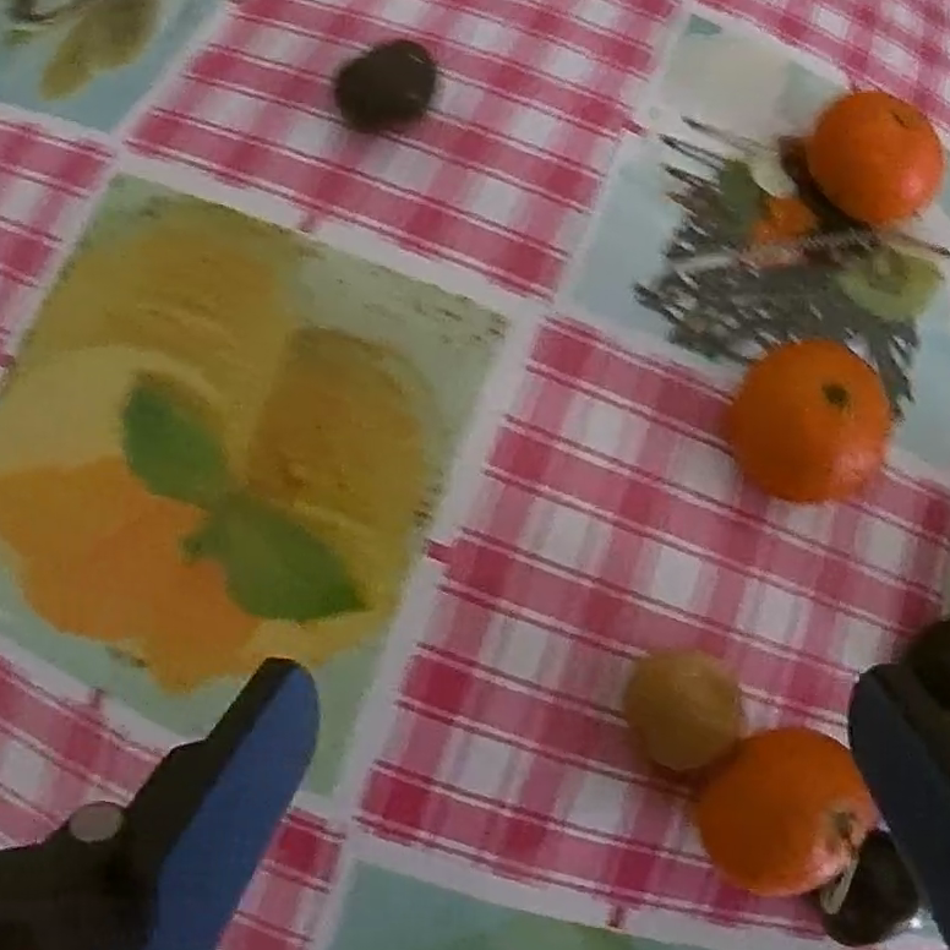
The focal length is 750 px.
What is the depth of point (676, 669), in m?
0.145
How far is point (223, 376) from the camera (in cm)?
15.5
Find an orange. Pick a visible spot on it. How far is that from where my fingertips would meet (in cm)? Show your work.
Where the fingertips would meet: pixel (577, 653), depth ≈ 13.1 cm
Orange: pixel (813, 410), depth ≈ 15.3 cm
Ahead = object depth - fingertip depth = 15.3 - 13.1 = 2.2 cm
Right of the fingertips ≈ 5.0 cm
Down from the fingertips ≈ -4.5 cm
Distance = √(ahead² + right² + down²) = √(2.2² + 5.0² + (-4.5)²) = 7.1 cm
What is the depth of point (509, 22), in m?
0.194
